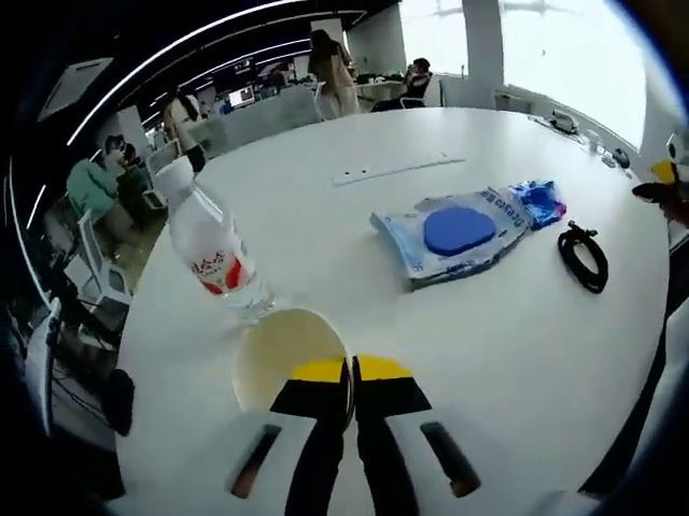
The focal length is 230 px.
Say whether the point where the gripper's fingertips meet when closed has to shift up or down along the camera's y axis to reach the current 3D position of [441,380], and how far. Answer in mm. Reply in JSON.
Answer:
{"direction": "down", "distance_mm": 56}

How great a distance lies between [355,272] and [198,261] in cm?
16.6

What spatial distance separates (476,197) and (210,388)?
1.425 ft

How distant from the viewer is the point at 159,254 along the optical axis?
36.1 centimetres

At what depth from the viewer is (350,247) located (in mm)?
285

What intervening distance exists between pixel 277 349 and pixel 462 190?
0.364 metres

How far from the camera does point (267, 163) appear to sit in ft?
1.836

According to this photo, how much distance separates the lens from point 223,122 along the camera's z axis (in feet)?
2.560

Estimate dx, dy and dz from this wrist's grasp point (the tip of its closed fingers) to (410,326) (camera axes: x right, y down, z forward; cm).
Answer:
(5.9, 1.6, 7.8)

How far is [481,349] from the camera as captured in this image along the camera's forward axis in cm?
17.0

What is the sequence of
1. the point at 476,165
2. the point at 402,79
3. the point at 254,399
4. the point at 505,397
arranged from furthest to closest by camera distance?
1. the point at 402,79
2. the point at 476,165
3. the point at 505,397
4. the point at 254,399

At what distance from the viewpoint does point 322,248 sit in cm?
29.2

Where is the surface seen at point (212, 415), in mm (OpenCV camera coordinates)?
(-139, 161, 153)

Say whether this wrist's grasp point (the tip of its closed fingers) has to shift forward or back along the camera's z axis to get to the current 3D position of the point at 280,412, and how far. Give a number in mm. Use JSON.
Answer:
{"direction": "back", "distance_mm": 62}

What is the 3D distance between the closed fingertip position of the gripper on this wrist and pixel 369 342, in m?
0.081

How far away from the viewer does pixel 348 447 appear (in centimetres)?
13.2

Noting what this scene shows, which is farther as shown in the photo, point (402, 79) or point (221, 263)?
point (402, 79)

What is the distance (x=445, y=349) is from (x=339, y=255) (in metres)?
0.165

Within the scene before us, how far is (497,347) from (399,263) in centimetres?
14.2

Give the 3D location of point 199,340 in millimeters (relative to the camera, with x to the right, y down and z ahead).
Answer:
(-183, 103, 217)

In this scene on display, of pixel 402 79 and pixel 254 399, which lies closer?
pixel 254 399

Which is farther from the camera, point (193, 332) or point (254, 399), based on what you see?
point (193, 332)

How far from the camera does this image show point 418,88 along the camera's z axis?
211.7cm

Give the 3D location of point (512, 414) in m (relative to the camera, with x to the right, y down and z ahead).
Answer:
(0.139, 0.136, 0.120)

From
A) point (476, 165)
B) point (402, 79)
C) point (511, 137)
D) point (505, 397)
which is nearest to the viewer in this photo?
point (505, 397)

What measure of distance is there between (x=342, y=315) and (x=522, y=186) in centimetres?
39.3

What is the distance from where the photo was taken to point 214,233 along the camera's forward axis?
0.490 feet
